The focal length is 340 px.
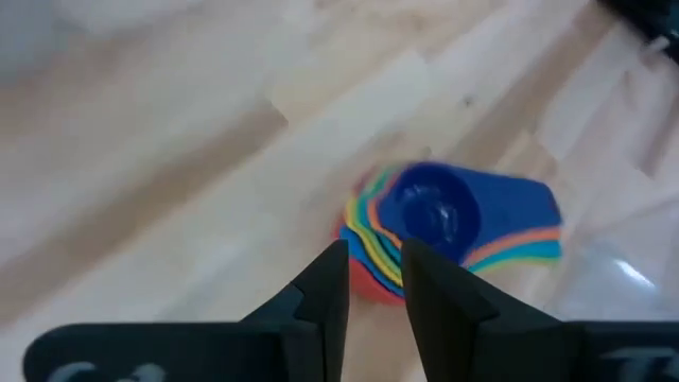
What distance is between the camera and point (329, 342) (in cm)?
6.3

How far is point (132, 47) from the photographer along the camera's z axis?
0.239 m

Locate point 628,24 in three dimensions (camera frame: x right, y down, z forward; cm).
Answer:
(37.8, -22.5, 45.0)

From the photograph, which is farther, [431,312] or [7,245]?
[7,245]

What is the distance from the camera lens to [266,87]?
26.0cm

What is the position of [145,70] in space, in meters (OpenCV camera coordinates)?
(-0.137, -0.086, 0.236)

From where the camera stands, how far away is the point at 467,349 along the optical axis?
0.062m

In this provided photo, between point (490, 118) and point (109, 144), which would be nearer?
point (109, 144)

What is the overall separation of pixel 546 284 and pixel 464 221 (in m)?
0.143

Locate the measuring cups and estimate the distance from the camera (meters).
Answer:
(430,227), 0.182 meters

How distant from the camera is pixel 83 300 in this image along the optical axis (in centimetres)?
18.2

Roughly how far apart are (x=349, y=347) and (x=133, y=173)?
172 millimetres

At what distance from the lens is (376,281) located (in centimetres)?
17.7

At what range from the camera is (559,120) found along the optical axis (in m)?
0.345

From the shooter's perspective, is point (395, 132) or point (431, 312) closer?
point (431, 312)

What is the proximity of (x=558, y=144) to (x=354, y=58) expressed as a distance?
0.703ft

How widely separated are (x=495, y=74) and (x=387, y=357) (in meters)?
0.282

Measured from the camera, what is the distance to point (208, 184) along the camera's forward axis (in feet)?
0.730
